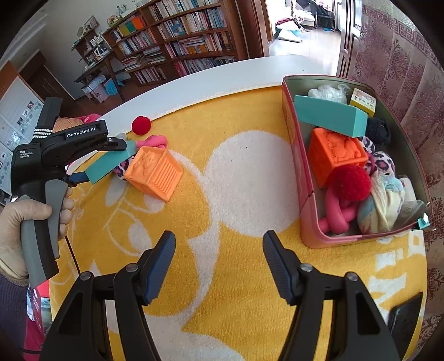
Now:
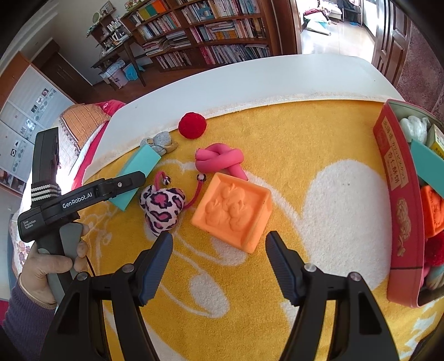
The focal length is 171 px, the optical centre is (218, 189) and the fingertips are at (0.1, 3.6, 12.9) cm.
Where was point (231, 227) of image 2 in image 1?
[143, 174]
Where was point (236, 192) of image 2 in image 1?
[149, 154]
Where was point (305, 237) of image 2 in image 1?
[205, 187]
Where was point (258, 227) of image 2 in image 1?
[157, 171]
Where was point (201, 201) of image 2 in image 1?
[131, 164]
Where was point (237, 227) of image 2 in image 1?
[146, 173]
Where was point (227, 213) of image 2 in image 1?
[142, 166]
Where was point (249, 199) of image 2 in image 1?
[156, 157]
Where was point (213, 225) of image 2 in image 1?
[135, 175]
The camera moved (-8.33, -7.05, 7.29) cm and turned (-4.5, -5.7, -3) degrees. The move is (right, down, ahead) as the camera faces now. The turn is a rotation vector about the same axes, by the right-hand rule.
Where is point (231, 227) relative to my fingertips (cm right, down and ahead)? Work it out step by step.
Same point in image 1: (143, 174)
Lens distortion: small
Corrected for the turn = (143, 174) rotated by (4.5, 5.7, 3) degrees = (163, 158)
Parallax in y = 158 − 227 = -69 px
Pixels from centre = 158 − 189 = -31 px
Depth = (focal length × move down − pixels from centre × move ahead) / parallax = (171 × (-7.05) − (-31) × 7.29) / (-69) = (-1205.55 − (-225.99)) / (-69) = -979.56 / (-69) = 14.2 cm
Right of the camera = (x − centre x) × depth / focal length = (231 − 218) × 14.2 / 171 = 1.1 cm
Down from the camera = (y − centre y) × depth / focal length = (227 − 189) × 14.2 / 171 = 3.2 cm
Offset = (right, down, depth) − fingertips = (1.1, 3.2, 14.2) − (0.1, 3.6, 12.9) = (1.0, -0.4, 1.3) cm
Between the fingers? maybe
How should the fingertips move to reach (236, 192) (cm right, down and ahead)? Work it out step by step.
Same point in image 1: (149, 154)
Lens distortion: too large to triangulate
Estimated depth ≈ 14.4 cm
Right of the camera = (x − centre x) × depth / focal length = (236 − 218) × 14.4 / 171 = 1.5 cm
Down from the camera = (y − centre y) × depth / focal length = (192 − 189) × 14.4 / 171 = 0.3 cm
Offset = (right, down, depth) − fingertips = (1.5, 0.3, 14.4) − (0.1, 3.6, 12.9) = (1.4, -3.3, 1.5) cm
Between the fingers? no
